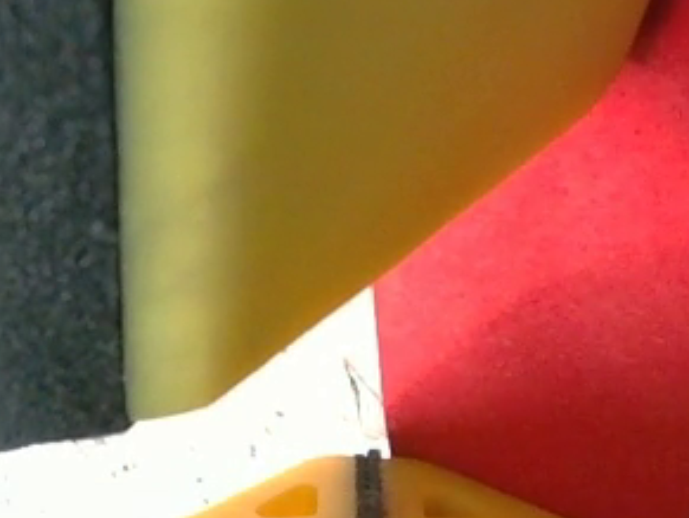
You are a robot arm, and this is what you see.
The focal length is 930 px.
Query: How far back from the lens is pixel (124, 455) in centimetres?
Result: Approx. 13.6 cm.
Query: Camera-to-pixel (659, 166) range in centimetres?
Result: Approx. 6.5 cm.
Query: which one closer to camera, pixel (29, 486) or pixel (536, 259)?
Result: Pixel (536, 259).
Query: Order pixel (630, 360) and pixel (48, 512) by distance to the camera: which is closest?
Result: Pixel (630, 360).
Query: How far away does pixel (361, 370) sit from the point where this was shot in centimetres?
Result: Approx. 9.6 cm.
